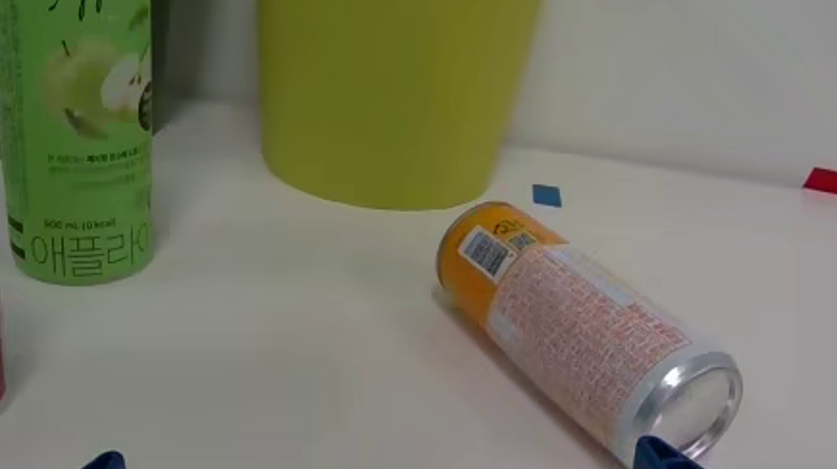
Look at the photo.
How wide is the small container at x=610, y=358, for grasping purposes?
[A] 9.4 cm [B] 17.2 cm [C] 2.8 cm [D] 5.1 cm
D

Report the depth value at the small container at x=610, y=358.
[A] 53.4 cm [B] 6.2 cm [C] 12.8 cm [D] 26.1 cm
D

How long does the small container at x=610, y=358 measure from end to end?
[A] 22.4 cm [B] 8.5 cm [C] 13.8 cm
C

